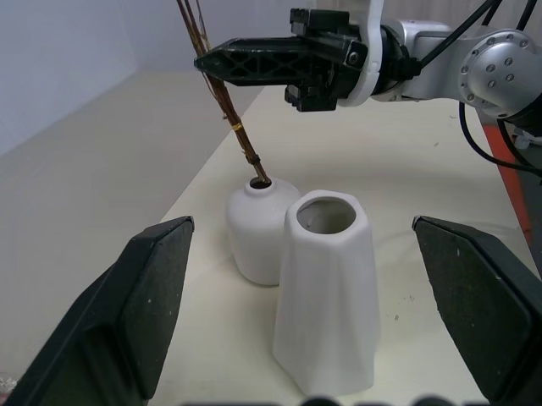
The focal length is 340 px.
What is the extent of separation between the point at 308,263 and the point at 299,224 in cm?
2.0

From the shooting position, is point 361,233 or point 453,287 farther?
point 361,233

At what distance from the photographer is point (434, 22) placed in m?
0.258

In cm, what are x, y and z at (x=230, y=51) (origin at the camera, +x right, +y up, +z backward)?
(-2.6, 9.6, -20.7)

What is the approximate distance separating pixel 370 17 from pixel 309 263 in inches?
6.44

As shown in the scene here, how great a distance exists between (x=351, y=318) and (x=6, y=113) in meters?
0.691

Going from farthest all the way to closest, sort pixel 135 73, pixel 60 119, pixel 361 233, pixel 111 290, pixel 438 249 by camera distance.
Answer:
pixel 135 73, pixel 60 119, pixel 361 233, pixel 438 249, pixel 111 290

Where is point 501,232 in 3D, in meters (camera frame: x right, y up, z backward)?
(0.229, -0.027, -0.330)

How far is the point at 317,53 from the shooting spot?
0.730ft

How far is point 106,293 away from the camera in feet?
0.207

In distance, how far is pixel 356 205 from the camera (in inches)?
6.83

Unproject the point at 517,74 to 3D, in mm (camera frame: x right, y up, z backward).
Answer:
(177, 94, -238)

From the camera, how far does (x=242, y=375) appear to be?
0.251 m

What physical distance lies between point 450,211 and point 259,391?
26.9 centimetres

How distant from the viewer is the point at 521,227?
0.332 meters

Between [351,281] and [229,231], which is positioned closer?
[351,281]

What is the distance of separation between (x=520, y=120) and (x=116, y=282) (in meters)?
0.311

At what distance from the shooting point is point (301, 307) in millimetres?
186

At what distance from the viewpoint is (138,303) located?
6.5 centimetres

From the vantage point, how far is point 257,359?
0.258 m

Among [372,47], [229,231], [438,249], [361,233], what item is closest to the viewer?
[438,249]

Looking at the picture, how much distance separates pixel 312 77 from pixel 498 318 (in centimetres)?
20.3

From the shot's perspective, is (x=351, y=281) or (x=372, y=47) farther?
(x=372, y=47)
